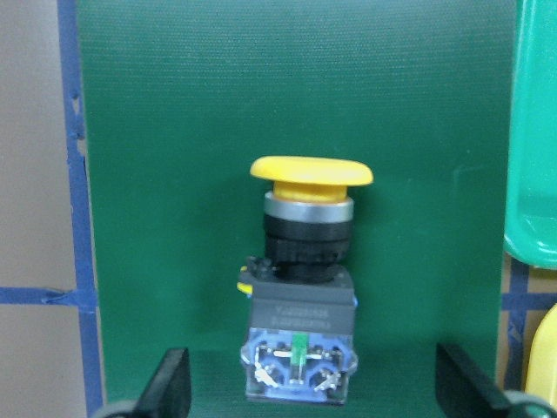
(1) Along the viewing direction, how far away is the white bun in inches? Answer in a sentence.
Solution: I can't tell, because I don't see any white bun.
